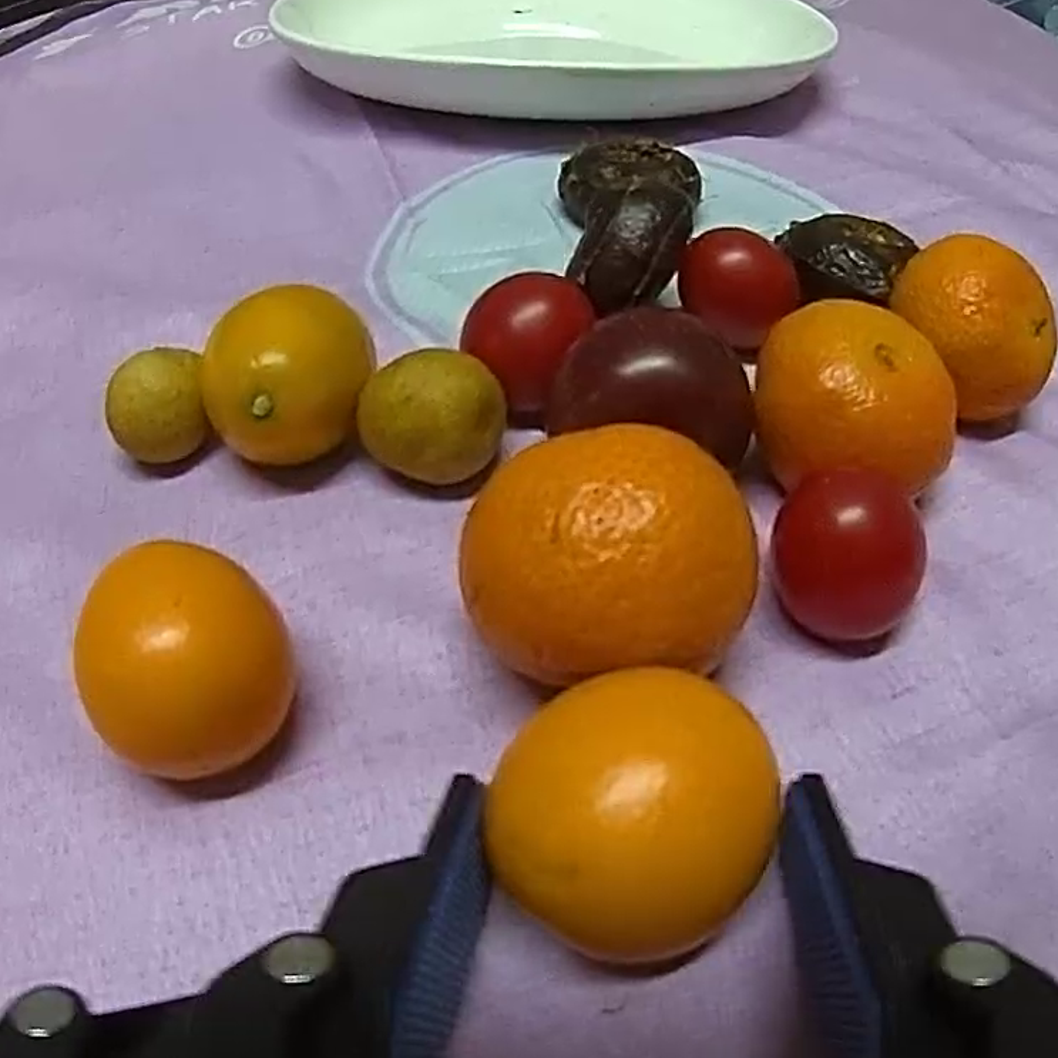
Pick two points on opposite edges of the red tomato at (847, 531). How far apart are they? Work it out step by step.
True size ~ 3.0 cm
Edges: (847, 467), (847, 642)
Size in the image = 642 - 467 = 175 px
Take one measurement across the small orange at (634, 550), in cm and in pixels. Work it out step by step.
True size ~ 4.3 cm
Edges: (458, 567), (755, 539)
Size in the image = sqrt((755 - 458)**2 + (567 - 539)**2) = 298 px
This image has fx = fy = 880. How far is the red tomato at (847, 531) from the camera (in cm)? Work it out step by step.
Depth = focal length * true size / size in the image = 880 * 3.0 / 175 = 15.1 cm
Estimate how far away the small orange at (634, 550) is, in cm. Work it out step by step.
Depth = focal length * true size / size in the image = 880 * 4.3 / 298 = 12.7 cm
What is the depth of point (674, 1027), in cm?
10.6
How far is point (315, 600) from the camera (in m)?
0.15
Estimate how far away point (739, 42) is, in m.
0.38
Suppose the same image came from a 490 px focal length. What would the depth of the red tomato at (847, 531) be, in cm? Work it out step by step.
Depth = focal length * true size / size in the image = 490 * 3.0 / 175 = 8.4 cm
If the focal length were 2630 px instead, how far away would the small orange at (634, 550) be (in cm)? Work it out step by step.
Depth = focal length * true size / size in the image = 2630 * 4.3 / 298 = 37.9 cm
